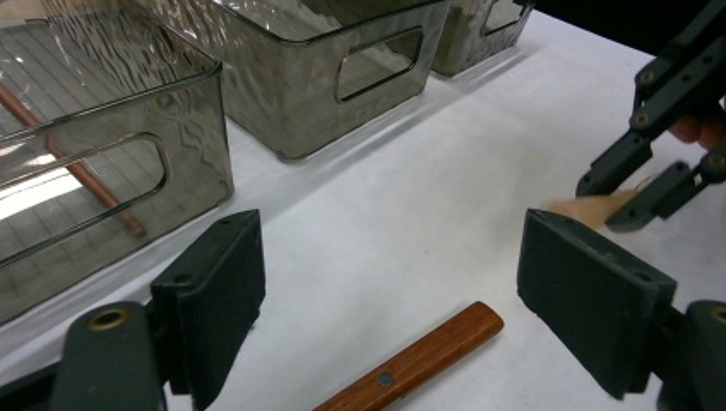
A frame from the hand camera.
1. What's the camera's distance to the brown handle at pixel (415, 360) (centimeters)?
It's roughly 14.8 centimeters from the lens.
2. Distance between the brown handle at pixel (415, 360) and the point at (81, 83) please
In centimeters, please.
Best guess: 27.6 centimeters.
3. how much further is the point at (21, 29) than the point at (40, 283) from the cam
In centimeters, please.
That's about 14.0 centimeters.
4. Estimate depth: the point at (103, 136). In centimeters, please.
12.7 centimeters, roughly.
5. Tell me how far into the scene the point at (591, 41) sits, measured from the camera. In centimeters, please.
It's about 45.6 centimeters away.
6. In this picture, how far from the camera is the point at (601, 269) (centimeters)?
The point at (601, 269) sits about 7.0 centimeters away.
7. Compute the depth of the point at (456, 64) in camera coordinates. In centimeters, please.
32.0 centimeters.
